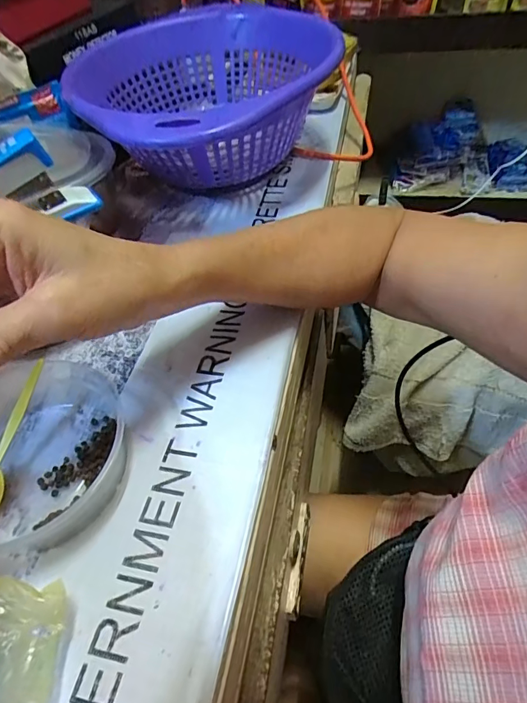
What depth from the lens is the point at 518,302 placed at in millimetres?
241

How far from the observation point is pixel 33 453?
27.2 centimetres

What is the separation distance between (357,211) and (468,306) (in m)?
0.12

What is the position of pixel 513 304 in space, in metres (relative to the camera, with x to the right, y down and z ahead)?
(0.142, -0.026, 0.244)

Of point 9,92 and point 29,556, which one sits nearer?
point 29,556

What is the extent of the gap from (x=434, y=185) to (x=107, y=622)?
1001mm

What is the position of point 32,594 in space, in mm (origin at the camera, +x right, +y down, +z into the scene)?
(-105, 111, 191)

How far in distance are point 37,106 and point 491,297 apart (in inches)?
17.54

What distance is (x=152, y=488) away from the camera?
250 mm

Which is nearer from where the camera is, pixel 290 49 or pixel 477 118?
pixel 290 49

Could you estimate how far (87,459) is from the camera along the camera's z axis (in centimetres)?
25.8

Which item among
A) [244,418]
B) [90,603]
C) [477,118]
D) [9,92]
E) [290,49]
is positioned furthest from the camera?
[477,118]

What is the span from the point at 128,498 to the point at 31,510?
0.184 ft

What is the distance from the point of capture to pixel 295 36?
47.3 cm

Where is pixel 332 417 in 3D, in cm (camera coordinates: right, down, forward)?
(17.9, 17.3, 109.7)

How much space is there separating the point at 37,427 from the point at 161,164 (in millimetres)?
260

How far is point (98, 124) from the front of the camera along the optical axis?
347 mm

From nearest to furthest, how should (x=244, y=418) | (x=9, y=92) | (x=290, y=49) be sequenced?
(x=244, y=418), (x=9, y=92), (x=290, y=49)

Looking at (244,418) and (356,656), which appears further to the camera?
(356,656)

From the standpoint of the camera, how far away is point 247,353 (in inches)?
12.28

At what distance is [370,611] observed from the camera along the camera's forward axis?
340 millimetres

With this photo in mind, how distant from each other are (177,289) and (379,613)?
0.999 ft

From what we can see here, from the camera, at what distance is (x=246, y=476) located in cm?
25.0
